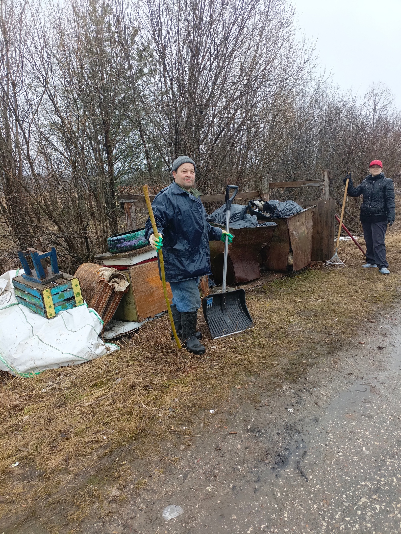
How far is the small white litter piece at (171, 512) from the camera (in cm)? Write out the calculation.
Edges: (162, 516), (181, 507)
Actual size ≈ 11.4 cm
Size in the image = √((181 - 162)² + (516 - 507)²) = 21 px
Focal length ≈ 330 px
Distance = focal length · actual size / size in the image = 330 · 11.4 / 21 = 179.1 cm
